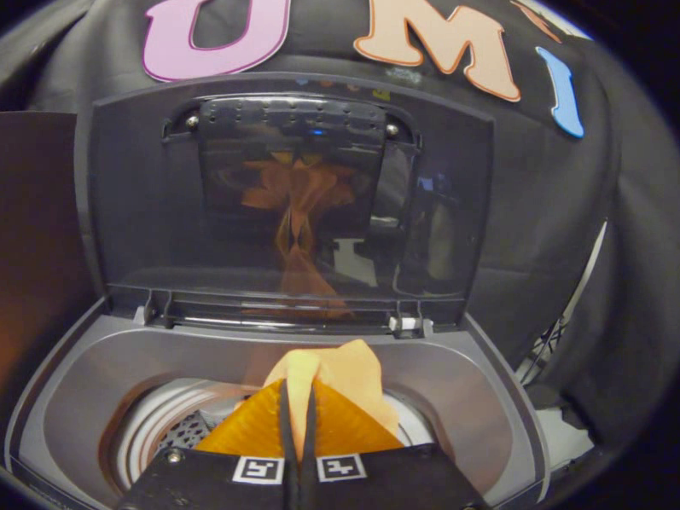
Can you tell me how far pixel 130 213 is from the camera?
0.179m

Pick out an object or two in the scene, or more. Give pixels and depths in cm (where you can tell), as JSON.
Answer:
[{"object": "lid", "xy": [287, 201], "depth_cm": 19.6}, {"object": "pale drum", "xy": [158, 436]}, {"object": "washing machine", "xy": [90, 378], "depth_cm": 12.7}, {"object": "orange cloth", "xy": [337, 374]}]

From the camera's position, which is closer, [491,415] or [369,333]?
[491,415]

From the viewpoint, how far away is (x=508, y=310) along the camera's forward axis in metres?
0.575

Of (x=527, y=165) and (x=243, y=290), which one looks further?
(x=527, y=165)

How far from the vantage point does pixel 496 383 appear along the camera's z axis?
167 millimetres

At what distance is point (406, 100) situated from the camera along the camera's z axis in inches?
7.09

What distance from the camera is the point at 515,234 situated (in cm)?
48.6

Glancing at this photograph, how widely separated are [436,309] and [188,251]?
22.4 cm

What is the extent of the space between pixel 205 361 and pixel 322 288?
0.399ft

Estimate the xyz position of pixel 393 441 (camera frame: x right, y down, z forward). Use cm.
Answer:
(2.2, 7.5, 7.7)

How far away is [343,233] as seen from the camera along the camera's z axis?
0.214 meters

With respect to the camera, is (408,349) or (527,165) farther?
(527,165)

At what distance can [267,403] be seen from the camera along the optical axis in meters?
0.103

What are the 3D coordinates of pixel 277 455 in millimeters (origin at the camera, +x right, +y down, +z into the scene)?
(-17, 74, 66)

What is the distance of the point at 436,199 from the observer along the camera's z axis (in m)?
0.215

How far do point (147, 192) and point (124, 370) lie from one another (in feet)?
0.560

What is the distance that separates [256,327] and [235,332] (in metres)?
0.019
